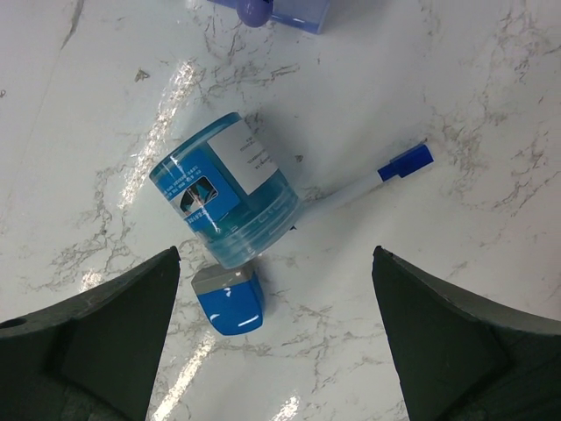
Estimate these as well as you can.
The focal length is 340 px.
I need to know if the surface at (452, 146) is closer than 40 centimetres to the camera.
yes
What's the range from the camera to the surface at (171, 166), in cm? Roughly is fine. Spell it out.
eighteen centimetres
How much distance separates the camera from the surface at (131, 84), in cm? Roughly is fine. Spell it out.
twenty-three centimetres
